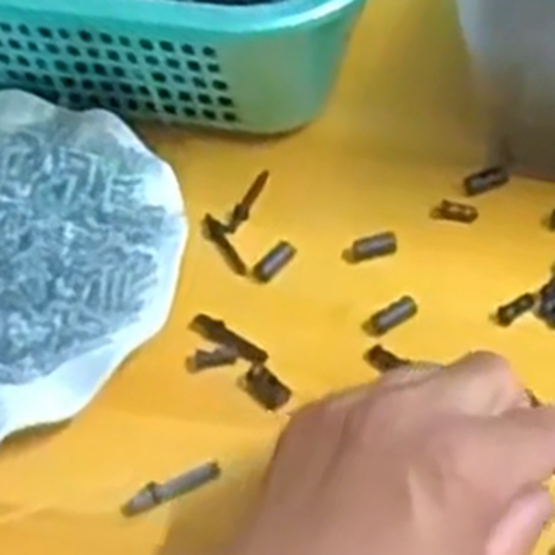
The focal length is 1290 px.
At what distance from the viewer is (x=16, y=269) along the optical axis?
0.54 m

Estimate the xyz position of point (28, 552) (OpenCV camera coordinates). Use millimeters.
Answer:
(-89, 98, 484)

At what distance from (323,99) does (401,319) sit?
0.12 meters

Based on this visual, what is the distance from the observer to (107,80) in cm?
58.4

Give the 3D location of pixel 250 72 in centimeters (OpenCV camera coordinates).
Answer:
(-1.2, -8.9, 55.8)

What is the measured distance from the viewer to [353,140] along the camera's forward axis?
0.59 m

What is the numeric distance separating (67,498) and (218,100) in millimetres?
183

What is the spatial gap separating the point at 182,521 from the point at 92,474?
42 mm

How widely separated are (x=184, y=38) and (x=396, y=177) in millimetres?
112

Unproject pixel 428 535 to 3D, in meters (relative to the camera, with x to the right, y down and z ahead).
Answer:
(0.044, 0.074, 0.383)

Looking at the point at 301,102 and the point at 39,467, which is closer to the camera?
the point at 39,467

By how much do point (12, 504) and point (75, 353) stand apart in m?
0.06

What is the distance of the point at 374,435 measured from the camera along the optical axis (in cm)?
39.6

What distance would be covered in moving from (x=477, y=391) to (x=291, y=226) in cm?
16.6

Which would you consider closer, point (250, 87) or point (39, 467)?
point (39, 467)

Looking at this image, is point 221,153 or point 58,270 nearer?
point 58,270

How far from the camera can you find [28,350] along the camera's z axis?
1.697 ft

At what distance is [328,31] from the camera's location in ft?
1.86

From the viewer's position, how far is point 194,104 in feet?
1.89

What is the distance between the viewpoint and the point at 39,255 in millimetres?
541

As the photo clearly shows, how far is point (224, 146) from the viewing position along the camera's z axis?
59.5 centimetres
